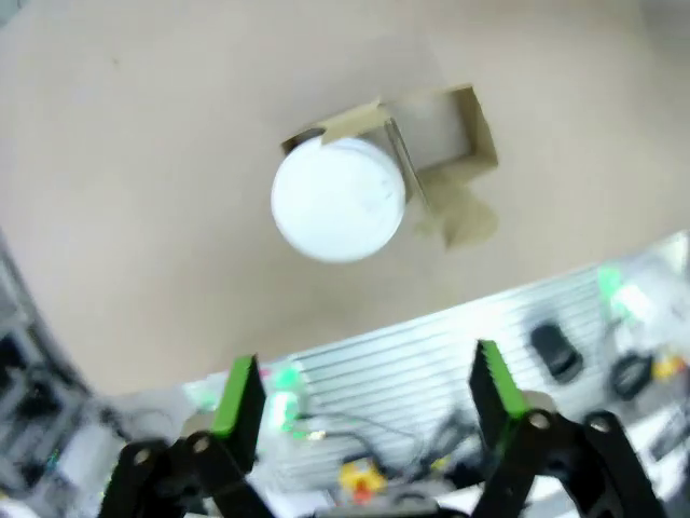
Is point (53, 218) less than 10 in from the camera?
no
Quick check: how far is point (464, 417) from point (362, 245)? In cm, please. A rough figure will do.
60 cm
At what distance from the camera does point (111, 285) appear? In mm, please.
483 mm
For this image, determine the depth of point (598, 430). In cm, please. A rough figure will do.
8 cm
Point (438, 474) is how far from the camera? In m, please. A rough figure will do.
0.82 m
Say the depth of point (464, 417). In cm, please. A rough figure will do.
73 cm
